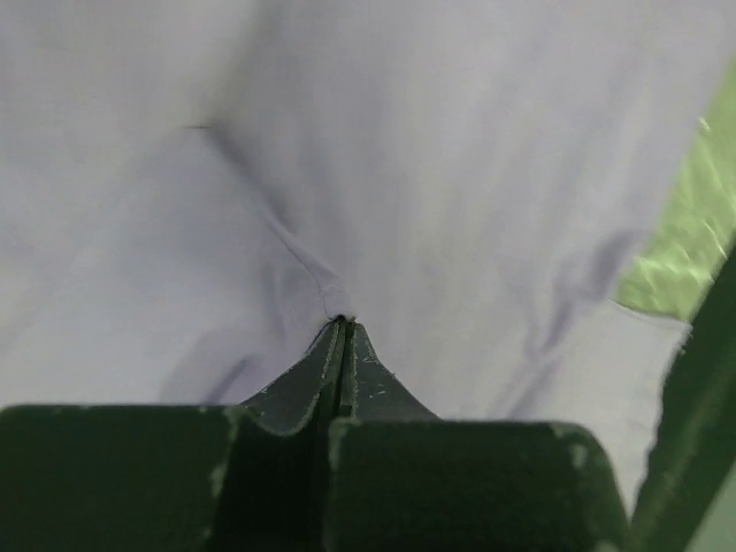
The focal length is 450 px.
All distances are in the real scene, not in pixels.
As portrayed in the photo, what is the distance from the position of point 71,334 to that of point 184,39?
0.131 metres

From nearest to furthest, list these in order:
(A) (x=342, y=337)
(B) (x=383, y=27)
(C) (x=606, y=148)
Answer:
(A) (x=342, y=337)
(B) (x=383, y=27)
(C) (x=606, y=148)

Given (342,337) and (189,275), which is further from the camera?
(189,275)

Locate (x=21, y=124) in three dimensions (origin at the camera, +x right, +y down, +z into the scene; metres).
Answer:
(-0.131, -0.058, 0.168)

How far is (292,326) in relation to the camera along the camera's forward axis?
0.216m

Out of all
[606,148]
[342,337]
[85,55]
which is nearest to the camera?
[342,337]

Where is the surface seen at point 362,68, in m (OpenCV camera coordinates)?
(-0.002, -0.095, 0.202)

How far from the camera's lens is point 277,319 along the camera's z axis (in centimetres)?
21.4

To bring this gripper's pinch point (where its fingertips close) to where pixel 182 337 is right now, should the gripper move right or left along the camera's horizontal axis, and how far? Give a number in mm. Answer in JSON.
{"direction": "left", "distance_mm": 77}

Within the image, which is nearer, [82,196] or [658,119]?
[82,196]

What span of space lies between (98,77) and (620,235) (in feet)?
0.918

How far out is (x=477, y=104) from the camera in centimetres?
22.3

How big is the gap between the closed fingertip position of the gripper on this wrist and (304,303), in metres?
0.071

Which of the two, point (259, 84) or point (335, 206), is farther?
point (335, 206)

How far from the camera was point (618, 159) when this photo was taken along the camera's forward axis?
25.7 cm

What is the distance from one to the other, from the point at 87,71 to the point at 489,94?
0.177m

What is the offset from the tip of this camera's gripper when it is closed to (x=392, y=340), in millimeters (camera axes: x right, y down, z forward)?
(20, 15, 88)

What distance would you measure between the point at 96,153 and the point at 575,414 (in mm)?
304

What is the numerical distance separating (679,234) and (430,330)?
0.589 ft

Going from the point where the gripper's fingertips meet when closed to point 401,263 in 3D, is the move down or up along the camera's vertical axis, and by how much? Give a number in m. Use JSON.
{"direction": "up", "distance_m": 0.025}

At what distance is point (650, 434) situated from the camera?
317 millimetres

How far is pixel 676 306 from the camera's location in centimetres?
29.9

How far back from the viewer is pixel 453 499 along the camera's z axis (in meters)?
0.030

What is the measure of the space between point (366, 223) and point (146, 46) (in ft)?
0.382

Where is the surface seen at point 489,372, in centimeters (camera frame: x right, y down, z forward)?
(7.2, 5.4, 26.2)

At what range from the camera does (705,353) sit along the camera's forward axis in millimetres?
315

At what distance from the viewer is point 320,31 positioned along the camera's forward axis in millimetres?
193
